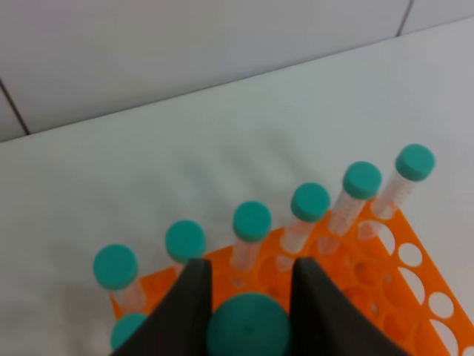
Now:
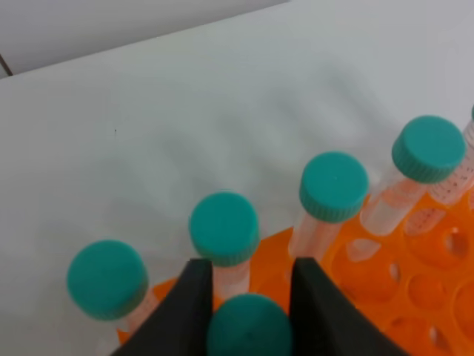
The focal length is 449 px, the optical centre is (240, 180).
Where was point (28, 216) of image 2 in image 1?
[52, 249]
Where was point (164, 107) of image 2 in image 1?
[155, 162]
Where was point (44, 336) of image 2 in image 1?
[69, 339]
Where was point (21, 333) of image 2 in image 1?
[52, 337]
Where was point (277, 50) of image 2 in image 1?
[242, 118]
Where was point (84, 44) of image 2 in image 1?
[91, 110]
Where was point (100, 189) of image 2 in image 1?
[107, 227]
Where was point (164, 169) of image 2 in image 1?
[156, 212]
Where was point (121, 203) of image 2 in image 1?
[123, 238]
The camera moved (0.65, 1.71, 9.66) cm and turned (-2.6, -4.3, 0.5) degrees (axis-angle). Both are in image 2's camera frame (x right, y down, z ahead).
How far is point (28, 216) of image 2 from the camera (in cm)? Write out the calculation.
Same point in image 1: (52, 249)
Lens distortion: small
Corrected for the turn = (52, 249) rotated by (2.6, 4.3, -0.5) degrees = (92, 228)
Disparity in x = 92 − 28 = 64 px
Pixels from centre = 92 − 240 = -148 px
Depth = (focal length × move right − pixels from centre × move ahead) ÷ disparity = (449 × 0.65 − (-148) × 9.66) ÷ 64 = (291.85 − (-1429.68)) ÷ 64 = 1721.53 ÷ 64 = 26.9 cm
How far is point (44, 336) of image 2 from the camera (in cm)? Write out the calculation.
Same point in image 1: (69, 339)
Lens distortion: small
Corrected for the turn = (69, 339) rotated by (2.6, 4.3, -0.5) degrees = (110, 314)
Disparity in x = 110 − 44 = 66 px
Pixels from centre = 110 − 240 = -130 px
Depth = (focal length × move right − pixels from centre × move ahead) ÷ disparity = (449 × 0.65 − (-130) × 9.66) ÷ 66 = (291.85 − (-1255.8)) ÷ 66 = 1547.65 ÷ 66 = 23.4 cm
